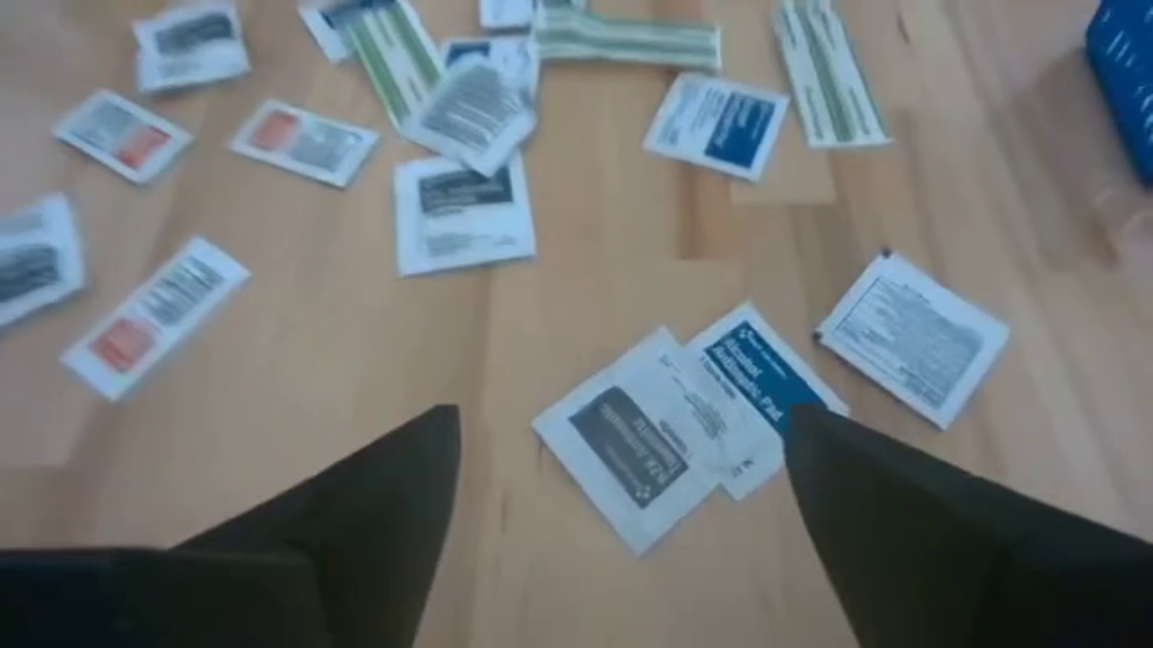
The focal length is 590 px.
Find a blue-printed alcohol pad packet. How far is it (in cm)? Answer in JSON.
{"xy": [714, 128], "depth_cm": 24.5}
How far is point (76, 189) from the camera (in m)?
0.246
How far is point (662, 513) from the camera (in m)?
0.177
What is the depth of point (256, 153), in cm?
25.0
